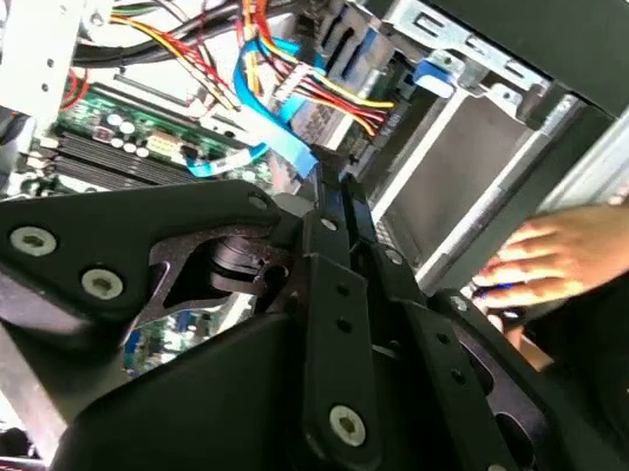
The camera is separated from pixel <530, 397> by 99 mm.
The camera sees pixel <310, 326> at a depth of 80 mm.
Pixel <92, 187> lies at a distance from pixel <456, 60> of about 282 mm.
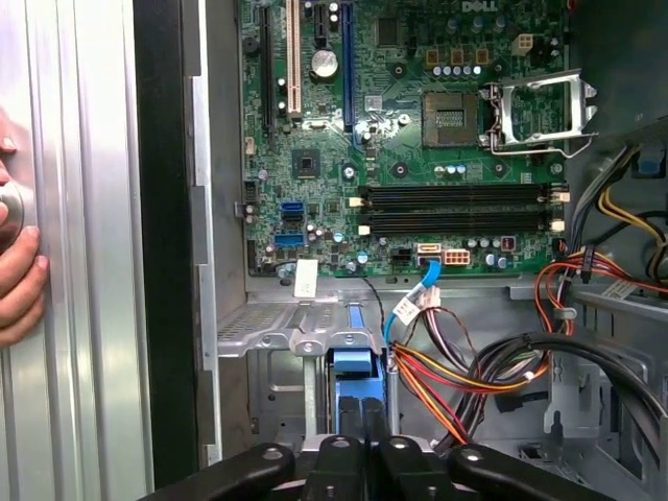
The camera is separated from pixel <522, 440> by 339 mm.
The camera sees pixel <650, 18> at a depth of 233 mm.
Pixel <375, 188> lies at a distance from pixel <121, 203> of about 208 mm.
